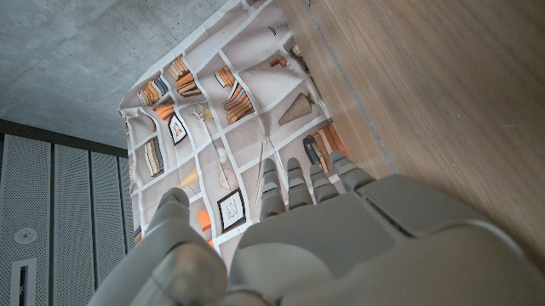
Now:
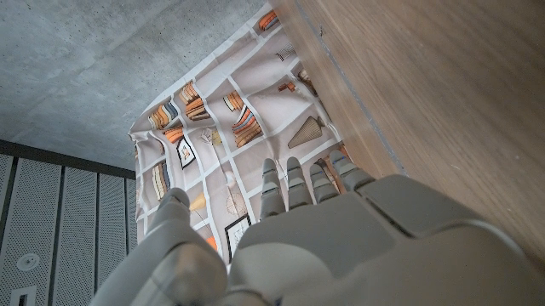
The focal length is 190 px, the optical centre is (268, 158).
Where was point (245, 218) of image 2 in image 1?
[237, 192]
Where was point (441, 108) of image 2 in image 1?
[406, 75]
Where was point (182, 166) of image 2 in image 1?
[174, 142]
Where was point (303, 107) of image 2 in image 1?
[294, 84]
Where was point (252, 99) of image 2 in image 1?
[243, 75]
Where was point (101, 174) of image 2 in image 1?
[93, 152]
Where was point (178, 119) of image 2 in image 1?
[168, 95]
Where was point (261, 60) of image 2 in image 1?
[253, 34]
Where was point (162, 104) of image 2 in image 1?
[151, 80]
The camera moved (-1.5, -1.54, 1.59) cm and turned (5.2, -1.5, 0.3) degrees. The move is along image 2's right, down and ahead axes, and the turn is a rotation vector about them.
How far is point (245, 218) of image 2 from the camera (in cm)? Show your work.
In image 1: (237, 192)
Lens distortion: small
Corrected for the turn = (237, 192) rotated by (-5.2, 1.5, -0.3) degrees = (242, 210)
Disparity in y = 210 - 218 = -8 px, too small to triangulate
Estimated depth ≈ 62.5 cm
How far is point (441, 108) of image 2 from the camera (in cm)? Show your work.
In image 1: (406, 75)
Lens distortion: small, but non-square pixels can throw off triangulation
Estimated depth ≈ 15.8 cm
